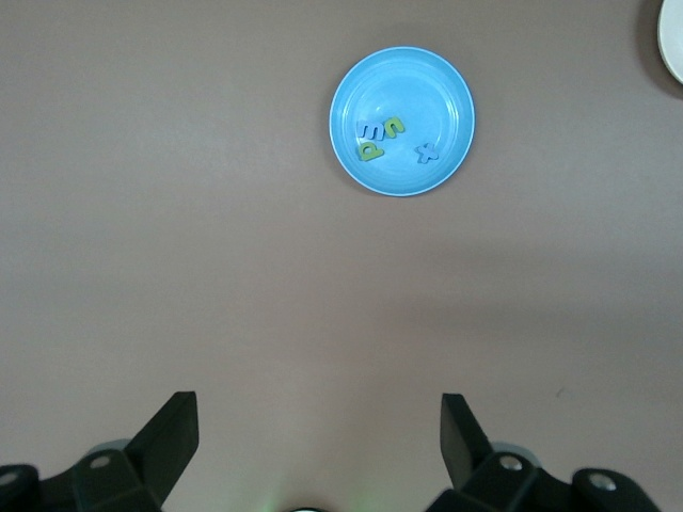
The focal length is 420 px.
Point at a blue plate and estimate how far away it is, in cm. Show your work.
Location: (401, 88)
Edge pixels: (402, 47), (402, 195)
Apparent span = 195 - 47 = 148 px
Physical span ≈ 19.9 cm
Depth = focal length × physical span / apparent span = 420 × 19.9 / 148 = 56.5 cm
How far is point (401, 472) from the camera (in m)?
0.68
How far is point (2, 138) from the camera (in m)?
0.62
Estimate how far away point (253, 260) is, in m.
0.64
